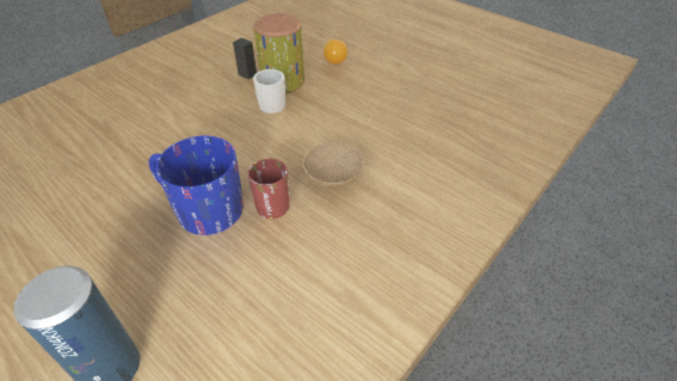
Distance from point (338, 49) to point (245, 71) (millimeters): 165
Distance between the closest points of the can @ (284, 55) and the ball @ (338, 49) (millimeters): 53
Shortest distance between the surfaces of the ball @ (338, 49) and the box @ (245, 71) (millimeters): 122
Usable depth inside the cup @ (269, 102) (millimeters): 49
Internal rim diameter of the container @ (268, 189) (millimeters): 43
